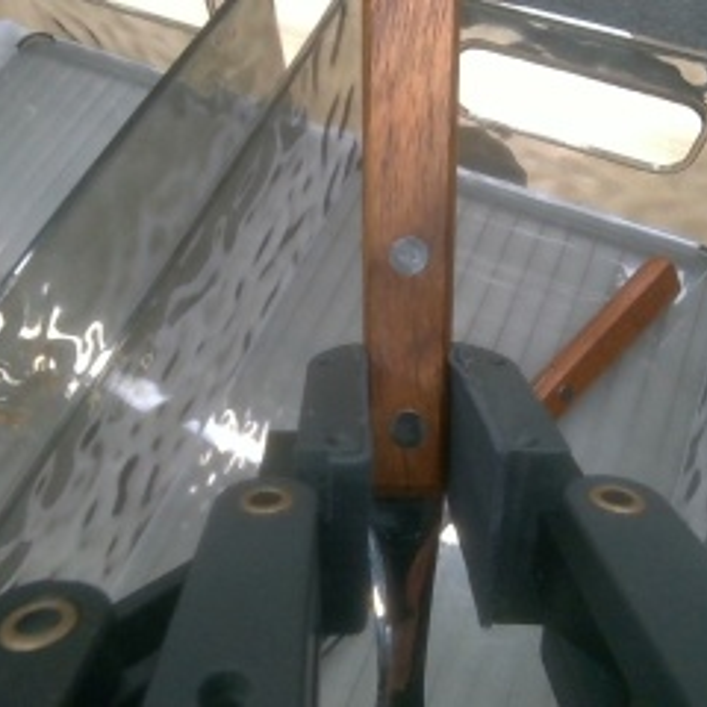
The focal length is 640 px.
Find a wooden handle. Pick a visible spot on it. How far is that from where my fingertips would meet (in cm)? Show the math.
Where the fingertips would meet: pixel (400, 391), depth ≈ 11.2 cm
Wooden handle: pixel (407, 95), depth ≈ 8.2 cm
Forward = object depth - fingertip depth = 8.2 - 11.2 = -3.0 cm
Right of the fingertips ≈ -0.1 cm
Down from the fingertips ≈ -4.0 cm
Total distance = √(forward² + right² + down²) = √((-3.0)² + (-0.1)² + (-4.0)²) = 5.0 cm
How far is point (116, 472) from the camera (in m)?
0.17
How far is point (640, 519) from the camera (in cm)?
6.6
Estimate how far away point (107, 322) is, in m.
0.20
